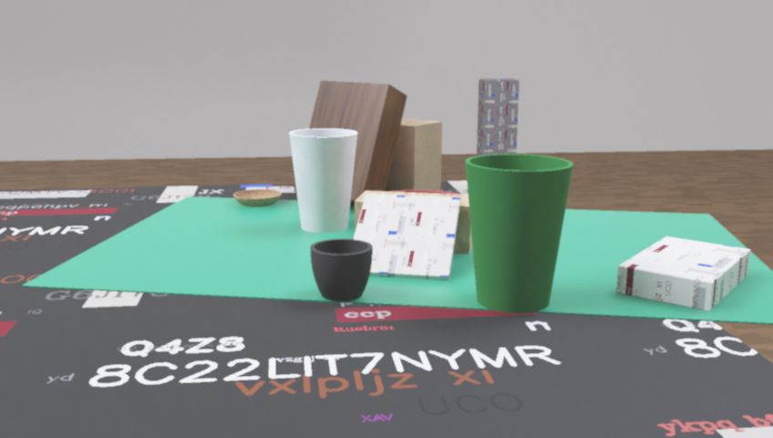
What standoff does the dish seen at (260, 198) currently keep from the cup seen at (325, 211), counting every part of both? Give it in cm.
8.6

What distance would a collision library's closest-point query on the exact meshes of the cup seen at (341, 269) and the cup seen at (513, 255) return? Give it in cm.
7.4

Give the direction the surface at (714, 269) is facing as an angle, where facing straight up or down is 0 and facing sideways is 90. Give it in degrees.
0

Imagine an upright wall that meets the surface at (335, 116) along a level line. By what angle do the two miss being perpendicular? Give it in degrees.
67

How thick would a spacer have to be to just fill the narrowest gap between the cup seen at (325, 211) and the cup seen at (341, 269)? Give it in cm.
16.5

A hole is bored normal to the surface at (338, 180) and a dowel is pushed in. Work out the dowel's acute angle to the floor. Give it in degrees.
6

